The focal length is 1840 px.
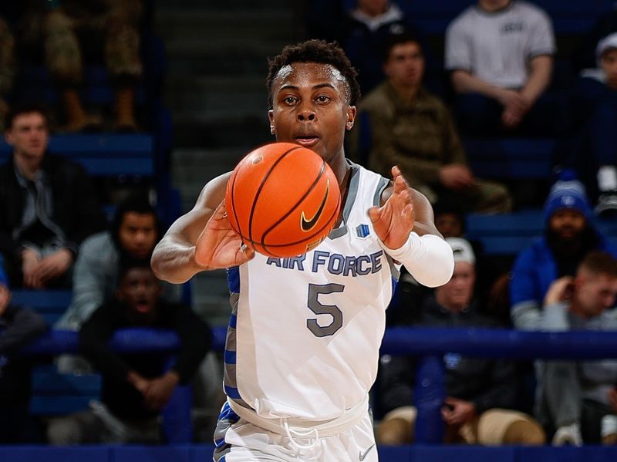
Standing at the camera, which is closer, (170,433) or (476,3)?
(170,433)

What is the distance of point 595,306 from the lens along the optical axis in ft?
31.8

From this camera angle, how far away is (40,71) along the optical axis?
14332mm

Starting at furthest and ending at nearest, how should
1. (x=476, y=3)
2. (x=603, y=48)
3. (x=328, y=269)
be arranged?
(x=476, y=3) → (x=603, y=48) → (x=328, y=269)

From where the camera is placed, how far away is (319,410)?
6059mm

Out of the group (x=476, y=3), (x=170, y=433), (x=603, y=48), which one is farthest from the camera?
(x=476, y=3)

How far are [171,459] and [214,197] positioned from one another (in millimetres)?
2765

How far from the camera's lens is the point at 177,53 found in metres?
15.5

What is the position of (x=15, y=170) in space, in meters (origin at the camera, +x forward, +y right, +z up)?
(11.57, -1.84, 0.38)

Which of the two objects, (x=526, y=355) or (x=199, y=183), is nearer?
(x=526, y=355)

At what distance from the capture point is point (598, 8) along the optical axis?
49.4ft

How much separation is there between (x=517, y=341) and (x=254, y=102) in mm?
6523

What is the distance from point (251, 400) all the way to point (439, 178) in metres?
6.15

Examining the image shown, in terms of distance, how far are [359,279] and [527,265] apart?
4.63 metres

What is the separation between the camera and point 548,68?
1334 centimetres

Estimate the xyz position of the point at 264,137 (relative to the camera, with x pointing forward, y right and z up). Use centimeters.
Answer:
(1465, -35, 74)

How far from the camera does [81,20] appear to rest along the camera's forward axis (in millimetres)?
13528

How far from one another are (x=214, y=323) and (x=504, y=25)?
3136mm

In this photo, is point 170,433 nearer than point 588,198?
Yes

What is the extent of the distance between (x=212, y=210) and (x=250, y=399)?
0.67m

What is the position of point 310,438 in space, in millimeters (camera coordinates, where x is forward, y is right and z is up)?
(6072, 6, -685)

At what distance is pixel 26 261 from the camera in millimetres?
11071

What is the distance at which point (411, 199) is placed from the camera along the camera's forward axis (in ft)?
20.6
